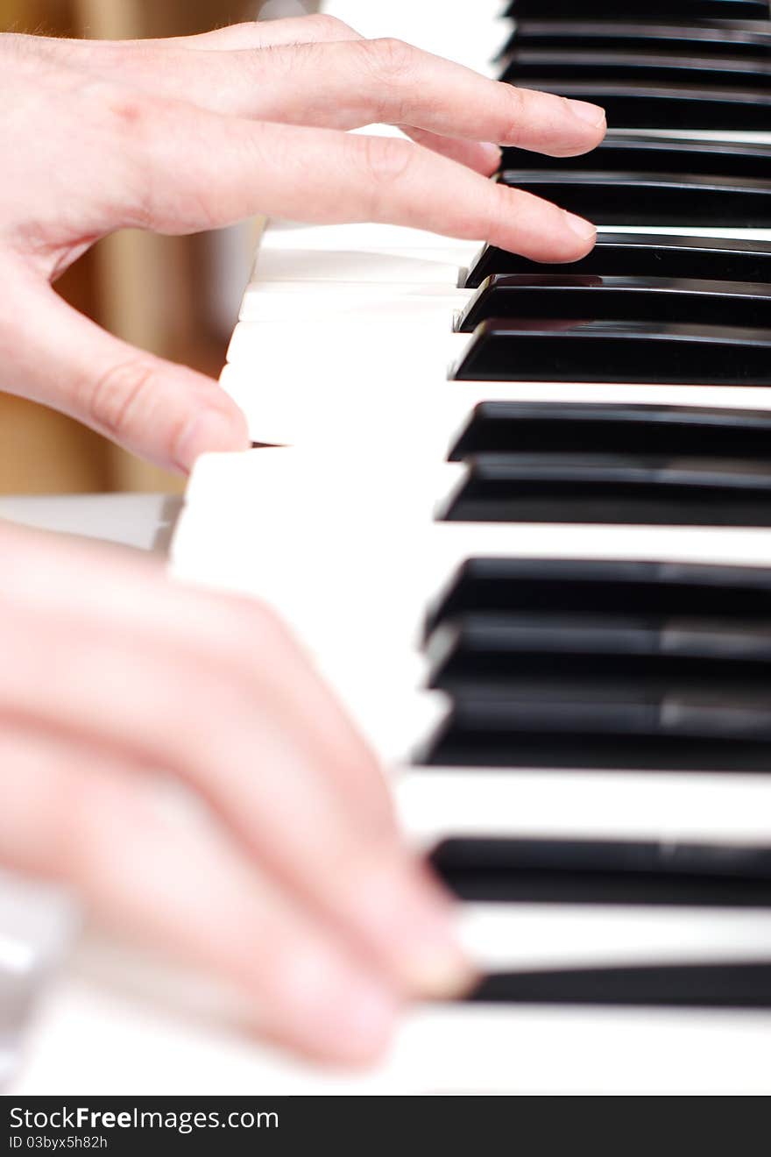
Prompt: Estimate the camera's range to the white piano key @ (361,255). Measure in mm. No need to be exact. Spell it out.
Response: four hundred four millimetres

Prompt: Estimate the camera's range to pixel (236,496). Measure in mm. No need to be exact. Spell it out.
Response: three hundred seventeen millimetres

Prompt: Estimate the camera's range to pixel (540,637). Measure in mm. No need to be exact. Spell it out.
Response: two hundred ninety-one millimetres

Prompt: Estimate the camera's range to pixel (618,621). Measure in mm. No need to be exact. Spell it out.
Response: two hundred ninety-five millimetres

